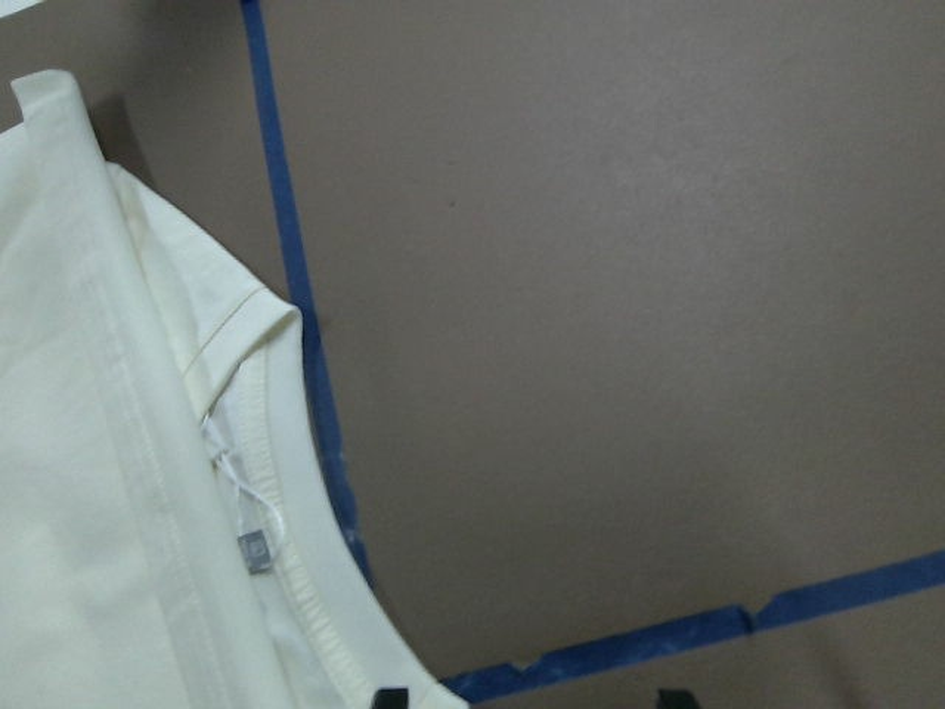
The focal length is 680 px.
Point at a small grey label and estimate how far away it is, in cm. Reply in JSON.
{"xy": [254, 547], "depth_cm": 26.4}
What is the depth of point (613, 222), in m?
0.279
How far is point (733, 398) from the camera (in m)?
0.248
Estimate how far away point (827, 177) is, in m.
0.267
